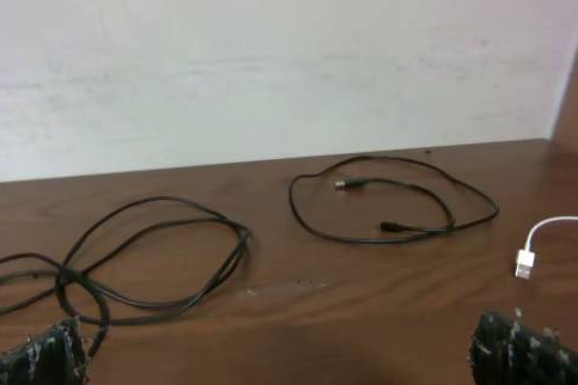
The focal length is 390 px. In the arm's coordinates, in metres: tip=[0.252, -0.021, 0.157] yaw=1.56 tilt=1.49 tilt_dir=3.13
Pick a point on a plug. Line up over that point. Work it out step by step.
Plug: at (525, 257)
Spot straight below the gripper: below the image
Offset right in the image: about 0.231 m
Offset up in the image: about 0.231 m
Image right, in the arm's axes = (cos(yaw), sin(yaw)) = (cos(1.56), sin(1.56)) = (0.011, 1.000)
Image up, in the arm's axes = (-sin(yaw), cos(yaw)) = (-1.000, 0.011)
Move = offset right * image right + offset up * image up = 0.231 * (0.011, 1.000) + 0.231 * (-1.000, 0.011) = (-0.228, 0.234) m
Target = tip + move = (0.252, -0.021) + (-0.228, 0.234) = (0.024, 0.213) m
Distance to move = sqrt((-0.228)^2 + 0.234^2) = 0.327 m
Lined up to begin with (within 0.02 m)? 0.327 >= 0.02, so no
